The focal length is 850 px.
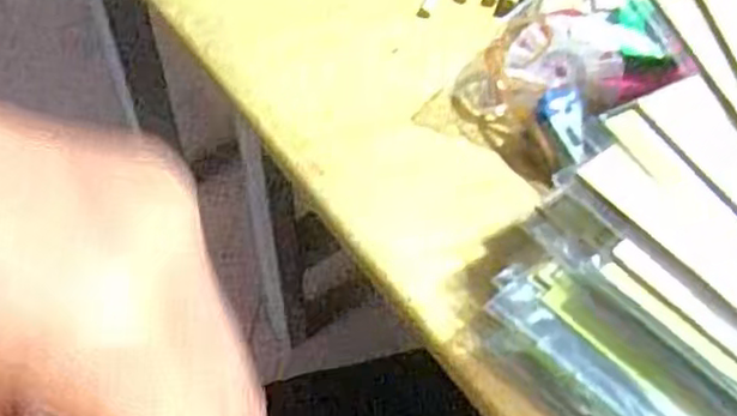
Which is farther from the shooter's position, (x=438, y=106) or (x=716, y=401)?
(x=438, y=106)

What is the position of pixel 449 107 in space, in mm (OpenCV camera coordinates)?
(29, -36, 304)

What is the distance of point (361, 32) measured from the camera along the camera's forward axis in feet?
1.07

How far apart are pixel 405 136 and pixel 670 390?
0.12 m

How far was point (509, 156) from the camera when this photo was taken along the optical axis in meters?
0.29

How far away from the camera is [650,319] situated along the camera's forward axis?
0.22 meters

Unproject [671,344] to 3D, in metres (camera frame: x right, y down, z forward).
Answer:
(0.077, 0.035, 0.216)

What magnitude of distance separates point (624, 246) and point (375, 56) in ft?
0.46

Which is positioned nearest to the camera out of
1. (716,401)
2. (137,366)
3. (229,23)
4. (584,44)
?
(137,366)

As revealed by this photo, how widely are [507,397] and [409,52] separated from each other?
0.14m

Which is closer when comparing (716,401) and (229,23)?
(716,401)

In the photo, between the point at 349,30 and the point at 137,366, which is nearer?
the point at 137,366

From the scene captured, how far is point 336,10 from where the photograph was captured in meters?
0.33

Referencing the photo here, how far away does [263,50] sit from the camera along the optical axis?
1.044 feet

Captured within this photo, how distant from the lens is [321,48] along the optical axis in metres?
0.32

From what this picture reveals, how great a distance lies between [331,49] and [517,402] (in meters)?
0.15

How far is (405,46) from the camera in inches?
12.71

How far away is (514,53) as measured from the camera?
0.29 meters

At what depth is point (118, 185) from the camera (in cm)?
19.2

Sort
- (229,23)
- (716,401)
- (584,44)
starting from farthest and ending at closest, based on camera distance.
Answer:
(229,23), (584,44), (716,401)

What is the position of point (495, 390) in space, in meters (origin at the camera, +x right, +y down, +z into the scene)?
(0.036, 0.052, 0.245)

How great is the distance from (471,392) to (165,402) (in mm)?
114

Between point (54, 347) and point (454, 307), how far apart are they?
0.13m
